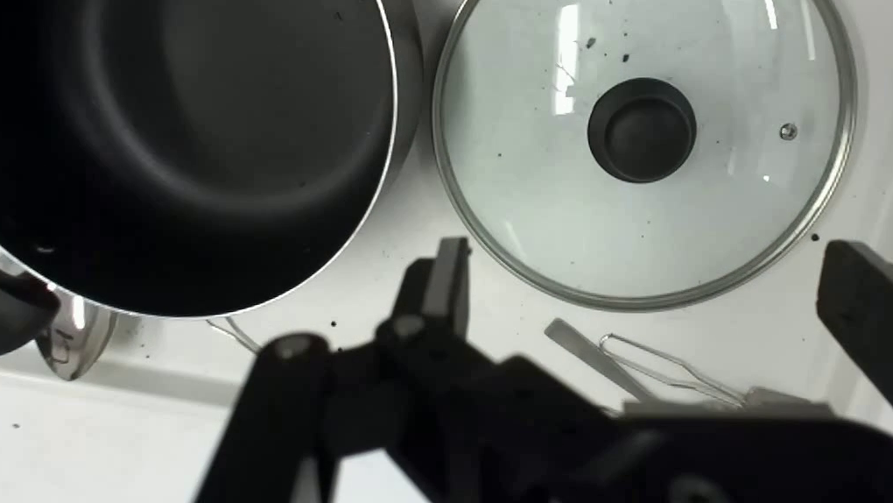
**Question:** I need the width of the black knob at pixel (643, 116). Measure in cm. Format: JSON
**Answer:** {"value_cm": 5.7}

